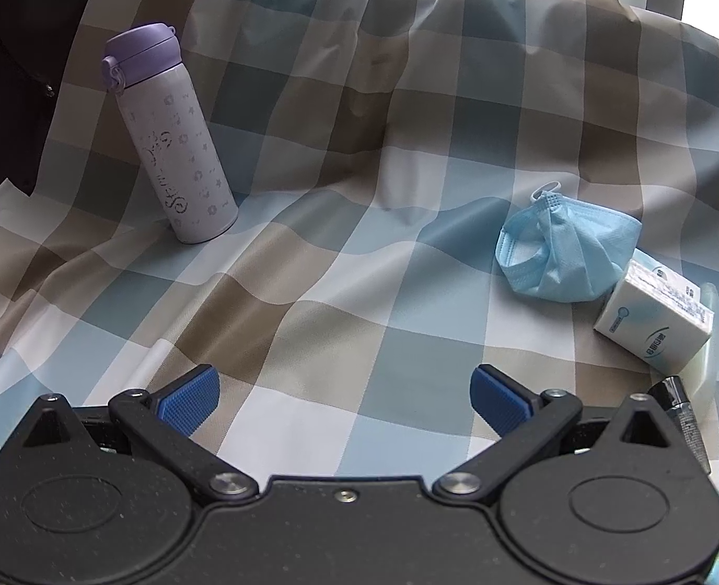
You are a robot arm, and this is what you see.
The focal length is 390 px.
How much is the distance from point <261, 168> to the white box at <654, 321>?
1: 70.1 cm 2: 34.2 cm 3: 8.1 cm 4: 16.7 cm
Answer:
2
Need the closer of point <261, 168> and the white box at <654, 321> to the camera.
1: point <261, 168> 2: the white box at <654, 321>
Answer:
2
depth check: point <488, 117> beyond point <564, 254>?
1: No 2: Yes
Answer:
2
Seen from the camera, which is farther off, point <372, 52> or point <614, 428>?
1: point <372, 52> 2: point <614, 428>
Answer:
1
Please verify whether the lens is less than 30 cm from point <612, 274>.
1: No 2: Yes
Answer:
2
